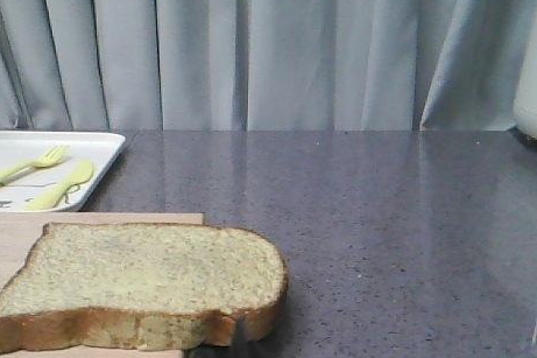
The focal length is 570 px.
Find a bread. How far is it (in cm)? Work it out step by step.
Location: (145, 283)
Edge pixels: (3, 289), (287, 282)
Apparent size = √((287 - 3)² + (289 - 282)²) = 284 px
Physical size ≈ 14.3 cm
Distance = focal length × physical size / apparent size = 570 × 14.3 / 284 = 28.7 cm
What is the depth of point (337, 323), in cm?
31.8
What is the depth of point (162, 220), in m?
0.417
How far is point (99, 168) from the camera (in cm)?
55.0
